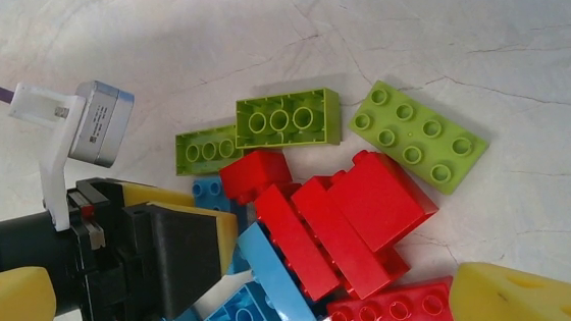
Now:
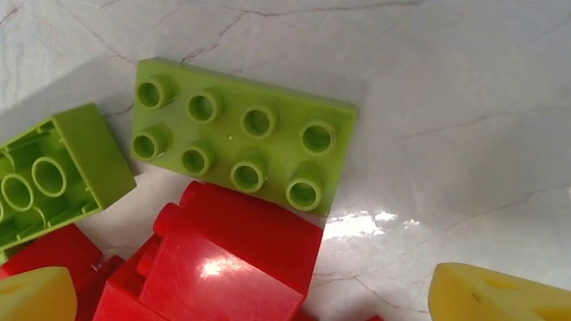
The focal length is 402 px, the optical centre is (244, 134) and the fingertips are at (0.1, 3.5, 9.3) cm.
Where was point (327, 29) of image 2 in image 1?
[488, 99]
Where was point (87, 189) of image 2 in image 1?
[323, 129]
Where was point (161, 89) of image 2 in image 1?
[386, 95]
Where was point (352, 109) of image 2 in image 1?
[485, 143]
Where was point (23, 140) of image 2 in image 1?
[300, 95]
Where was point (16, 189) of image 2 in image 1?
[278, 118]
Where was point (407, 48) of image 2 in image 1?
[530, 123]
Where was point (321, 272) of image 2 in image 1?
[426, 235]
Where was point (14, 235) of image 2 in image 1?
[264, 142]
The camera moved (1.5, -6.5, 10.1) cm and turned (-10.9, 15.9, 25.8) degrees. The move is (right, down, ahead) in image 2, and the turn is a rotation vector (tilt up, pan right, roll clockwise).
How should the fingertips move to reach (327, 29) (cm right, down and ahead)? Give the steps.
Same point in image 1: (488, 99)
Lens distortion: small
With the camera's turn undone = (488, 99) rotated by (10.9, -15.9, -25.8) degrees = (314, -45)
Parallax in y = -45 - 29 = -74 px
Pixels from centre = -45 - 134 = -179 px
Depth = (focal length · move down - pixels from centre · move ahead) / parallax = (402 · (-6.5) - (-179) · 10.1) / (-74) = (-2613 - (-1807.9)) / (-74) = -805.1 / (-74) = 10.9 cm
Right of the camera = (x - centre x) · depth / focal length = (327 - 244) · 10.9 / 402 = 2.3 cm
Down from the camera = (y - centre y) · depth / focal length = (29 - 134) · 10.9 / 402 = -2.8 cm
From the fingertips = (right, down, depth) - fingertips = (2.3, -2.8, 10.9) - (0.1, 3.5, 9.3) = (2.2, -6.3, 1.6) cm
Between the fingers? no
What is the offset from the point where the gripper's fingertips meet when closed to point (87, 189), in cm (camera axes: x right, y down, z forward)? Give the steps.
Same point in image 1: (323, 129)
Lens distortion: small
With the camera's turn undone = (323, 129) rotated by (10.9, -15.9, -25.8) degrees = (187, 44)
Parallax in y = 44 - 189 = -145 px
Pixels from centre = 44 - 134 = -90 px
Depth = (focal length · move down - pixels from centre · move ahead) / parallax = (402 · (-6.5) - (-90) · 10.1) / (-145) = (-2613 - (-909)) / (-145) = -1704 / (-145) = 11.8 cm
Right of the camera = (x - centre x) · depth / focal length = (87 - 244) · 11.8 / 402 = -4.6 cm
Down from the camera = (y - centre y) · depth / focal length = (189 - 134) · 11.8 / 402 = 1.6 cm
From the fingertips = (right, down, depth) - fingertips = (-4.6, 1.6, 11.8) - (0.1, 3.5, 9.3) = (-4.7, -1.9, 2.5) cm
Between the fingers? no
